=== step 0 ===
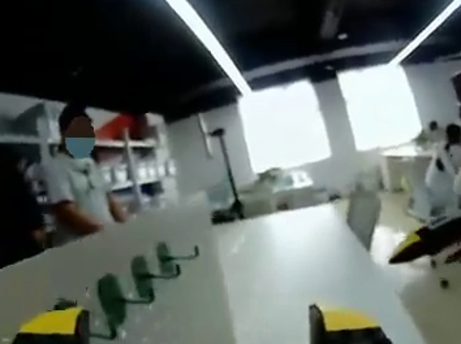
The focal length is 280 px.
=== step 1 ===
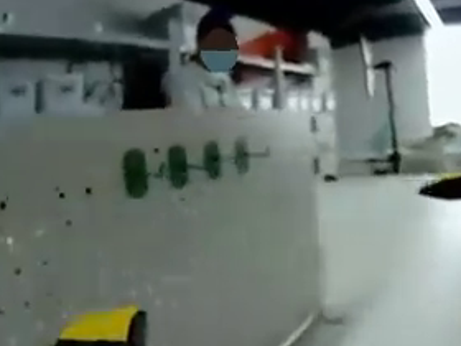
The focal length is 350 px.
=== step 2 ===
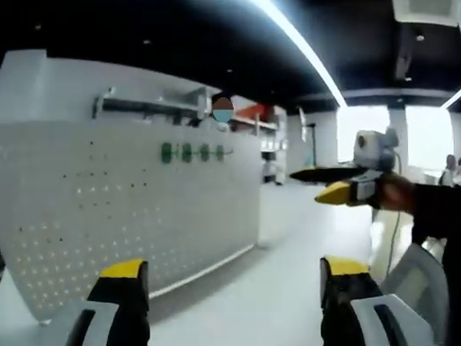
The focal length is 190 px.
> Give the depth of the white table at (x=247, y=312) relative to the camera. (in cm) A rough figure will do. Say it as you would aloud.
Thirty-one centimetres
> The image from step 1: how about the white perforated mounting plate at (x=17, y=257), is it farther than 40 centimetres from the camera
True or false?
False
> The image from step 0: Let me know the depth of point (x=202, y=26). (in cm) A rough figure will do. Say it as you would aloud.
Two hundred fifty-one centimetres
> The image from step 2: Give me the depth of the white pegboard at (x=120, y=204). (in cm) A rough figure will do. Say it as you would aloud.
Thirty centimetres
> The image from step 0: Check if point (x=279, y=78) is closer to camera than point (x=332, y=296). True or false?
False
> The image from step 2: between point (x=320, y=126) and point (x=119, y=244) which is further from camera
Point (x=320, y=126)
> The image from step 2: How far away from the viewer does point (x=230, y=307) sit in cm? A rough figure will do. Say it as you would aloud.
Thirty-two centimetres
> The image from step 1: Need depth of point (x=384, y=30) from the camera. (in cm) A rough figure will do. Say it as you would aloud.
Four hundred sixty-eight centimetres
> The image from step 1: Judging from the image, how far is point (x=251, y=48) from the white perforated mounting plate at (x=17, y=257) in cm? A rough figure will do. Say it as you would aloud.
Three hundred ninety-nine centimetres
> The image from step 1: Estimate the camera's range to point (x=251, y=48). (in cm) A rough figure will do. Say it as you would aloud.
Three hundred ninety centimetres
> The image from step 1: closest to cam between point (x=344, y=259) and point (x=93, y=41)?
Point (x=344, y=259)
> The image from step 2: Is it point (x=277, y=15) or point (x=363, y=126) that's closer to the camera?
Point (x=277, y=15)
